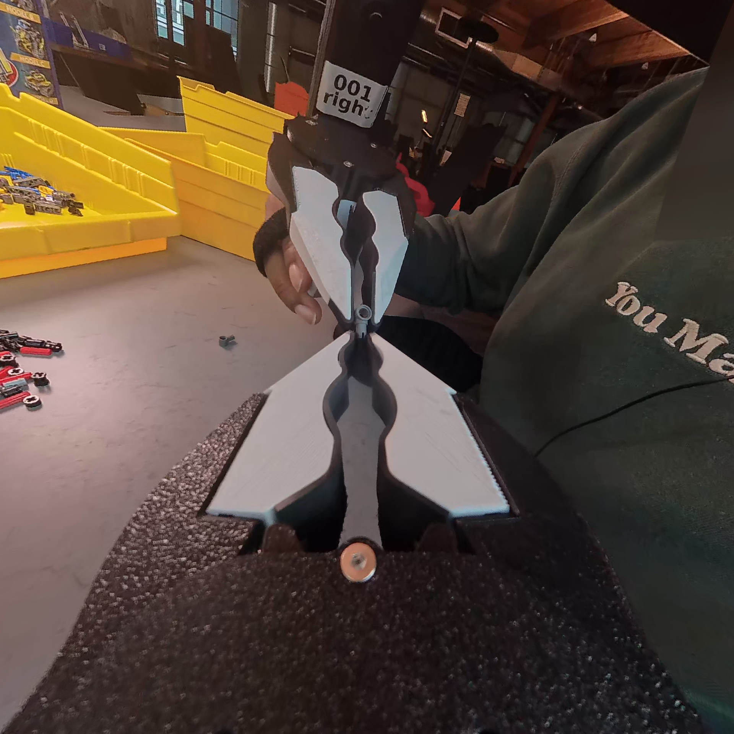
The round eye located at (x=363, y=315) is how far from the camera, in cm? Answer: About 14.6cm from the camera.
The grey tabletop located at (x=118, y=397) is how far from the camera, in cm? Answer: About 22.1cm from the camera.
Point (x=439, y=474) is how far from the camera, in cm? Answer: About 7.1cm from the camera.
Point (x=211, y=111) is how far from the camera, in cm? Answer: About 57.5cm from the camera.
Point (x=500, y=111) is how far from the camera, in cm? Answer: About 498.0cm from the camera.
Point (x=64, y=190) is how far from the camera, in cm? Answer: About 42.3cm from the camera.
